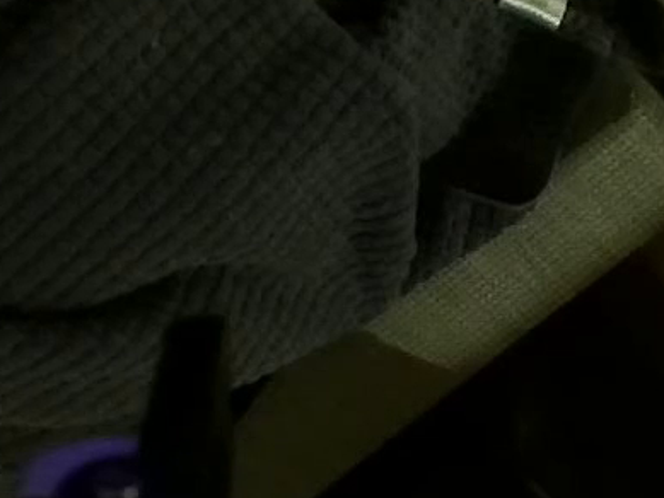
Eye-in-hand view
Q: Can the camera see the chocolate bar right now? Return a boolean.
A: False
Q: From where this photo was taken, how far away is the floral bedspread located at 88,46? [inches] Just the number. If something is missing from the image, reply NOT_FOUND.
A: NOT_FOUND
